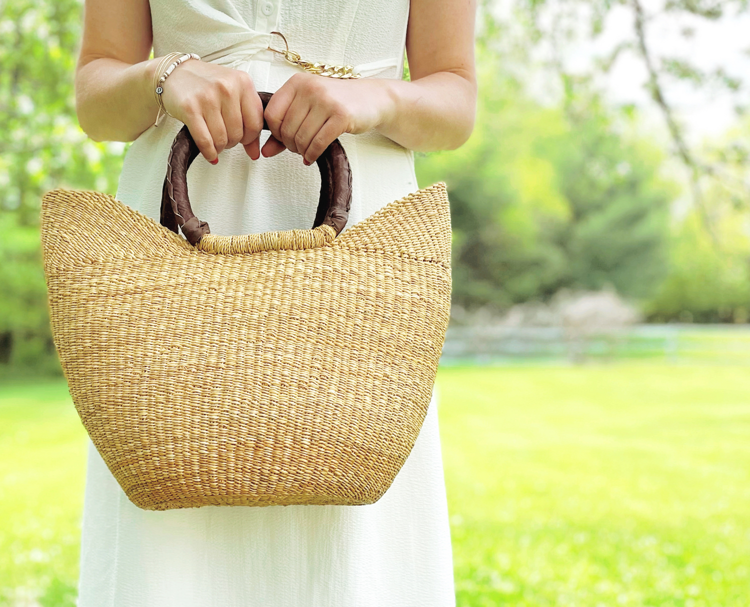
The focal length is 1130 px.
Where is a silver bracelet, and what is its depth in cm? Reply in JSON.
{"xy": [163, 78], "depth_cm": 109.6}
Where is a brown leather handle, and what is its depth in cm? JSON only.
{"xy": [197, 227], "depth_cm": 104.3}
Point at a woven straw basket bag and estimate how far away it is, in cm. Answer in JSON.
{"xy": [249, 343], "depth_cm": 98.5}
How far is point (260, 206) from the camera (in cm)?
117.1
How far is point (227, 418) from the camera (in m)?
0.97
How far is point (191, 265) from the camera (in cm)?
101.3
